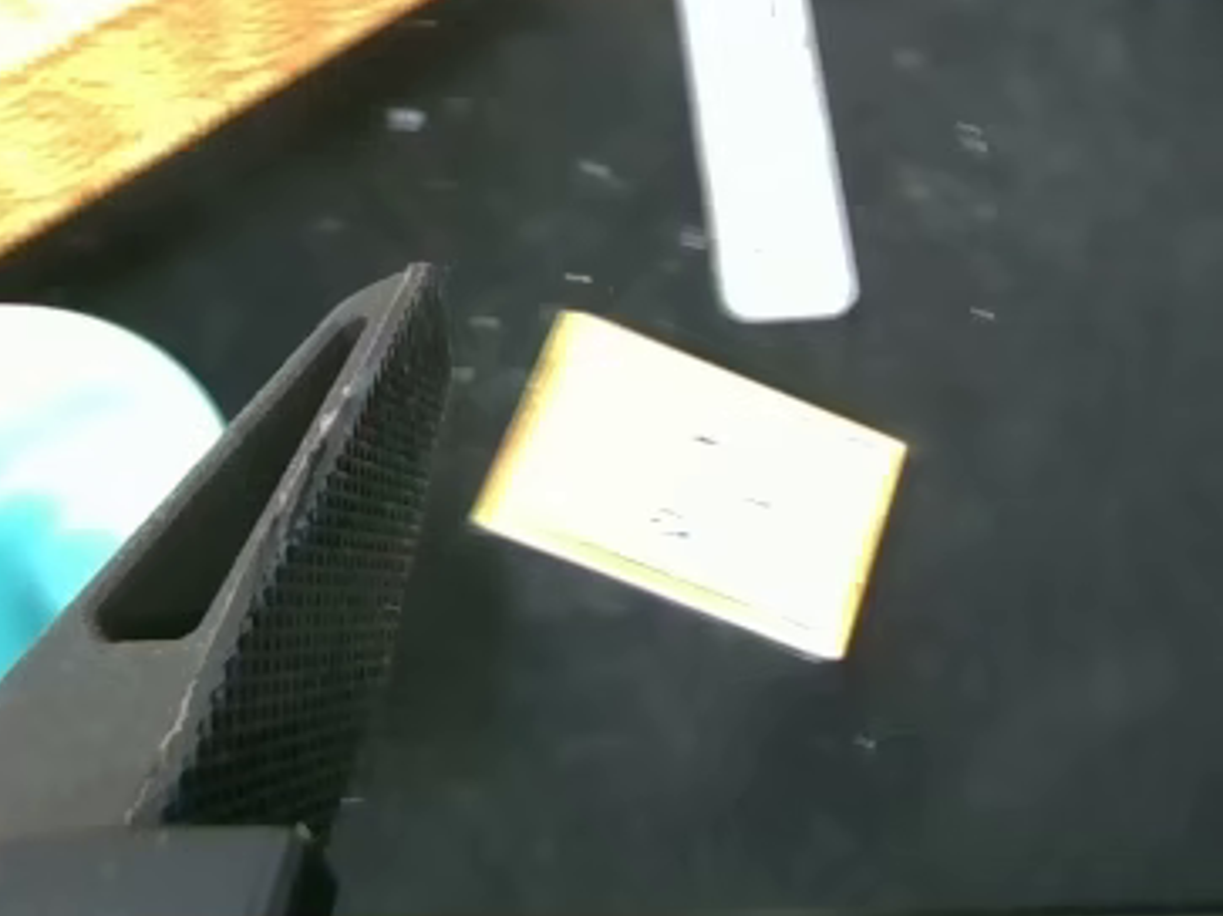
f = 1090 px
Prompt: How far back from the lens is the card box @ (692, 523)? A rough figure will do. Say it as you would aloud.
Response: Twenty-eight centimetres.

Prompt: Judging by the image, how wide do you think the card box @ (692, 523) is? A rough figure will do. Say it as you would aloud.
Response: Six centimetres.

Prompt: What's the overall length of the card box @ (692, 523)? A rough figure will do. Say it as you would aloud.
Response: Ten centimetres.

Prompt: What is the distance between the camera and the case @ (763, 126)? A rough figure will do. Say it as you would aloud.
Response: Thirty-three centimetres.

